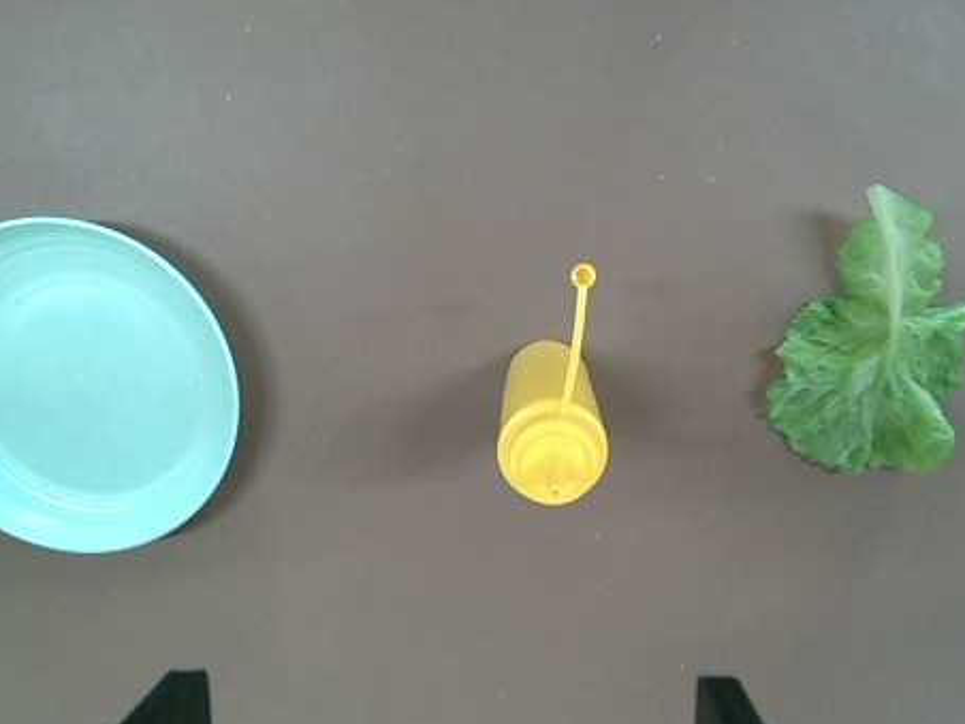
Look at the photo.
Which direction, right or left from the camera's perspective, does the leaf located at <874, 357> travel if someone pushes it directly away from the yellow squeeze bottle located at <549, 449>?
Right
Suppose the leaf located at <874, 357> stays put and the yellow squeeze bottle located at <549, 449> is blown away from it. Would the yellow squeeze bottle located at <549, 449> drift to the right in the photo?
No
